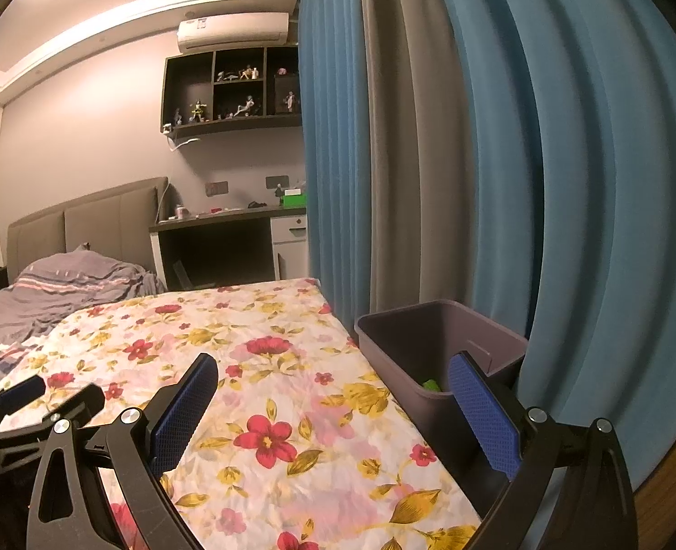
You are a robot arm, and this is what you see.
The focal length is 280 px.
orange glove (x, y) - Not in the image
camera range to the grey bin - 54.6cm
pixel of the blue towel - No blue towel in this image
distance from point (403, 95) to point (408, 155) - 14.4cm
